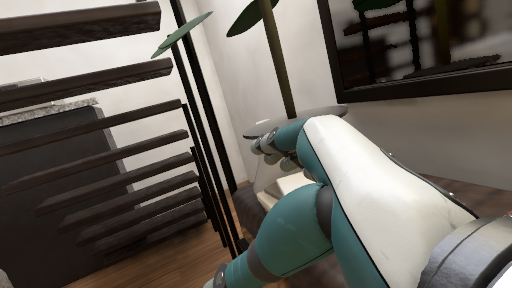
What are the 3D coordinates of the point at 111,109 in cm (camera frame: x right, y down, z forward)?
(-142.8, -34.1, 243.3)

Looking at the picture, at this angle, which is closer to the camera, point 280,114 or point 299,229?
point 299,229

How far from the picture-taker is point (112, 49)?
2392 mm

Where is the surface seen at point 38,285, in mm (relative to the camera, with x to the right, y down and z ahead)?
(-1728, 1124, 1956)

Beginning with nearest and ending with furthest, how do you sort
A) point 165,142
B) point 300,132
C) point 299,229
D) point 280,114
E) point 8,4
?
point 299,229, point 300,132, point 165,142, point 280,114, point 8,4

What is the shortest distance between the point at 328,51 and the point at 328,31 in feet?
0.264

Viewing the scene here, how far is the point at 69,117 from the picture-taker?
193.8 cm

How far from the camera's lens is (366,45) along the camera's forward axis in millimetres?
903

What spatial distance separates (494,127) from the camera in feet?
2.236

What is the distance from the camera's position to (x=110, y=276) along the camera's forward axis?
1.998 meters

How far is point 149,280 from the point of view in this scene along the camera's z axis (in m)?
1.812

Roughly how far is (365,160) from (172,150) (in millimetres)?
2769

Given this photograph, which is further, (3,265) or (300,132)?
(3,265)

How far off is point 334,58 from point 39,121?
2.147 meters

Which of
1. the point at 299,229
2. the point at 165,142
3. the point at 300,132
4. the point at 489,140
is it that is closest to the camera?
the point at 299,229

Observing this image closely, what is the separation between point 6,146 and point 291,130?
4.547 feet

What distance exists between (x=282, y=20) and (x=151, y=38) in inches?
67.09

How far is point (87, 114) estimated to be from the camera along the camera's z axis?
78.05 inches

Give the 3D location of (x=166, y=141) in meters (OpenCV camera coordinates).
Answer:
(-0.517, -0.014, 1.423)

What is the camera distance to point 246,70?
2046 millimetres

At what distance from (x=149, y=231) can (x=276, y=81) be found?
5.087ft

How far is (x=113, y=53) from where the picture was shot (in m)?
2.398

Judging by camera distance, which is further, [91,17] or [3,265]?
[3,265]
